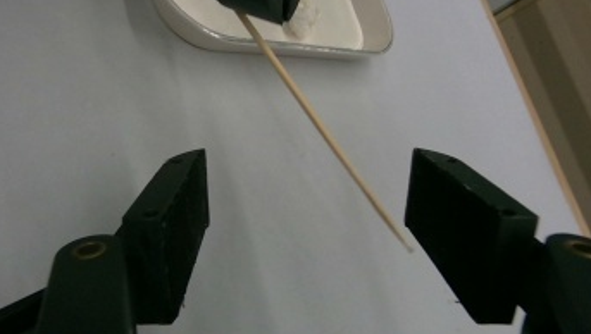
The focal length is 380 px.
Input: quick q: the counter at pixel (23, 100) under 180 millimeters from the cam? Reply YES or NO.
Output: YES
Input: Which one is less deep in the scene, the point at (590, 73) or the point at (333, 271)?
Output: the point at (333, 271)
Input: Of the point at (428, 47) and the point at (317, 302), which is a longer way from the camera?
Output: the point at (428, 47)
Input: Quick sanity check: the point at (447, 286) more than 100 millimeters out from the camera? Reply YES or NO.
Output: YES
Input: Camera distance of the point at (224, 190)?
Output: 143 millimeters
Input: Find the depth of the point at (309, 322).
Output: 148 millimeters
